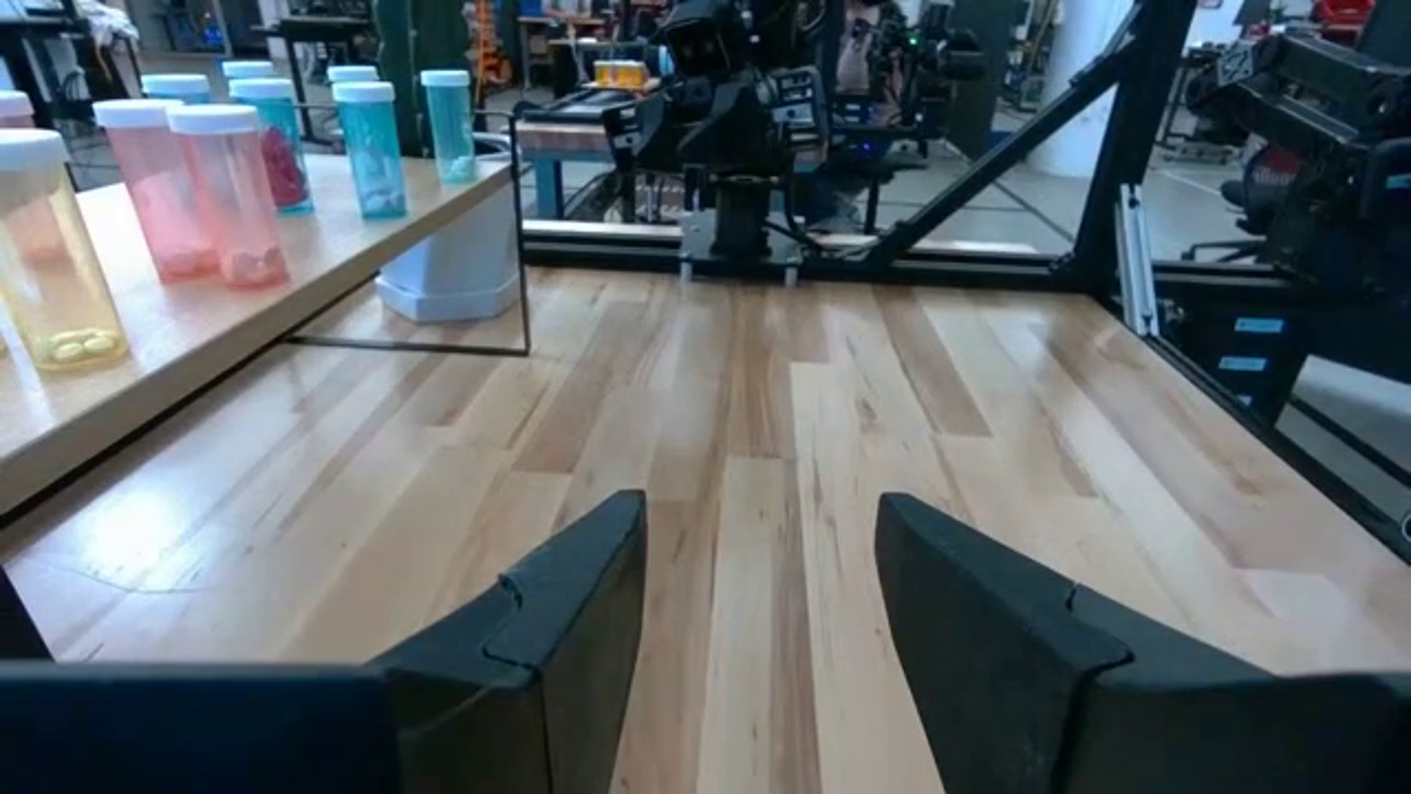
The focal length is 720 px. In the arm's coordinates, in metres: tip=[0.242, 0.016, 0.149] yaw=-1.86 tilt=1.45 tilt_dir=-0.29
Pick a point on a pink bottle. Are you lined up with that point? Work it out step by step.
Pink bottle: at (217, 129)
Spot straight below the gripper: below the image
Error right in the image ≈ -0.176 m
Error up in the image ≈ 0.164 m
Image right, in the arm's axes = (cos(yaw), sin(yaw)) = (cos(-1.86), sin(-1.86)) = (-0.285, -0.958)
Image up, in the arm's axes = (-sin(yaw), cos(yaw)) = (0.958, -0.285)
Move = error right × image right + error up × image up = -0.176 × (-0.285, -0.958) + 0.164 × (0.958, -0.285) = (0.207, 0.122) m
New position = tip + move = (0.242, 0.016) + (0.207, 0.122) = (0.449, 0.138) m
Distance to move = √(0.207² + 0.122²) = 0.240 m
Lined up (within 0.02 m)? 0.240 ≥ 0.02, so no
